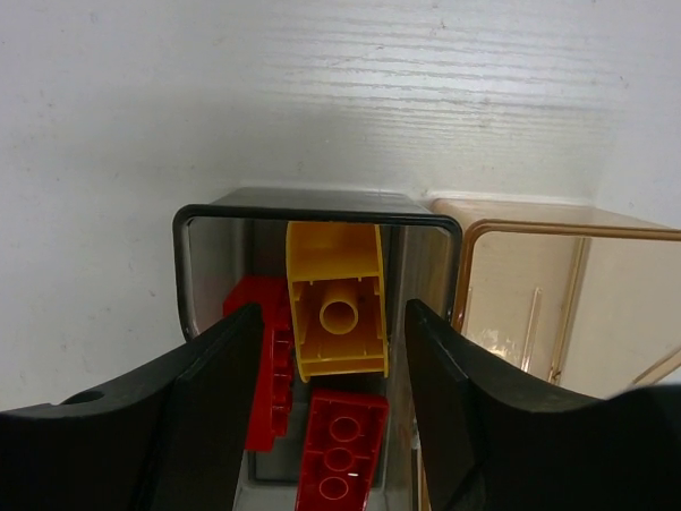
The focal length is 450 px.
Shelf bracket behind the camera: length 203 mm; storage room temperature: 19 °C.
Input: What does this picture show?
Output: It shows a black gripper over a dark-rimmed container of toy bricks, with a brownish see-through container next to it.
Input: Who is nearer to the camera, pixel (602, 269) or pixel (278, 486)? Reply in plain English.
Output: Pixel (602, 269) sits closer.
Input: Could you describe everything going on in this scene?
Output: Two open plastic containers stand side by side on a pale surface with faint grain lines. The dark-rimmed one holds a yellow toy brick and two red ones, while the brownish, see-through one beside it looks empty. Two black gripper fingers reach in from the bottom of the view.
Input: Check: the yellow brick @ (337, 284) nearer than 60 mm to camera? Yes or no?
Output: no
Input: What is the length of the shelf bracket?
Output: The shelf bracket is 203 mm long.
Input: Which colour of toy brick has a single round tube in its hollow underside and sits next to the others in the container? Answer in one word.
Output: Yellow
